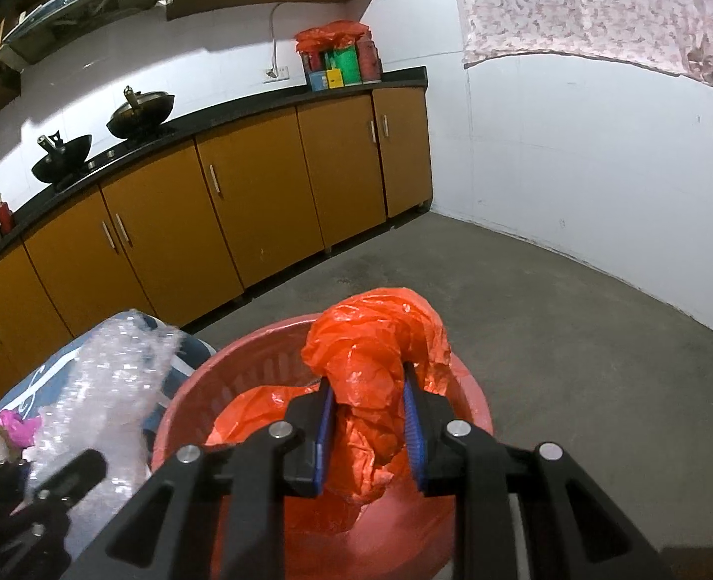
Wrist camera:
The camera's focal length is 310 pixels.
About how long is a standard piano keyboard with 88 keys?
It is about 1.2 metres long.
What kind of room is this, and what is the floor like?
It looks like a kitchen with a plain grey floor.
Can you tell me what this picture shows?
A gripper holds a crumpled orange plastic bag over a reddish basket in a room with brown cabinets, a dark countertop and two pans.
Along the viewing direction, how far away is the spot at [489, 91]?
approximately 1075 millimeters
depth from camera for the red basket at [471, 395]
approximately 213 millimeters
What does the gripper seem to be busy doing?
It seems to be putting a plastic bag into a basket or taking it out.
